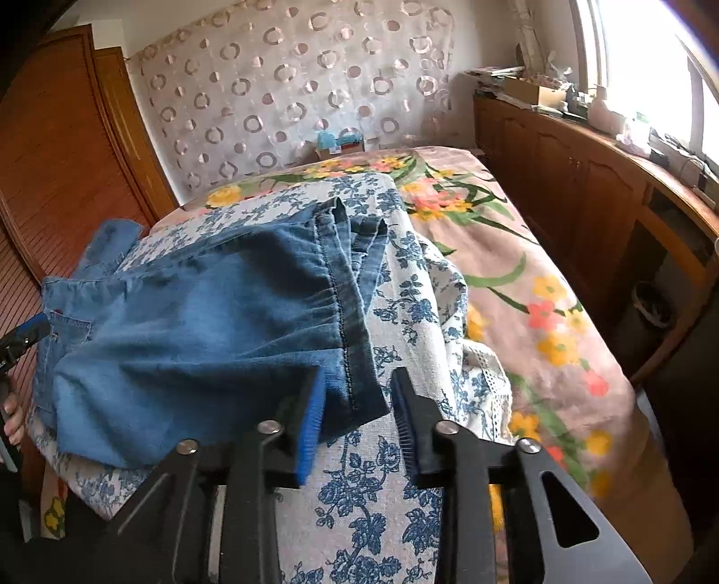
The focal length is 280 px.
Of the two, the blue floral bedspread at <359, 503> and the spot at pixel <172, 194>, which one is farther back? The spot at pixel <172, 194>
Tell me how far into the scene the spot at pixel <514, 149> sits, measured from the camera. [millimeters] 1170 mm
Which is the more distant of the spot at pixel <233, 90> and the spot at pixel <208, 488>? The spot at pixel <233, 90>
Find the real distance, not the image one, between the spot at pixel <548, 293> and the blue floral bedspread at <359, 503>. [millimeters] 540 mm
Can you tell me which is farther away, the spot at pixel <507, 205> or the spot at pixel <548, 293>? The spot at pixel <507, 205>
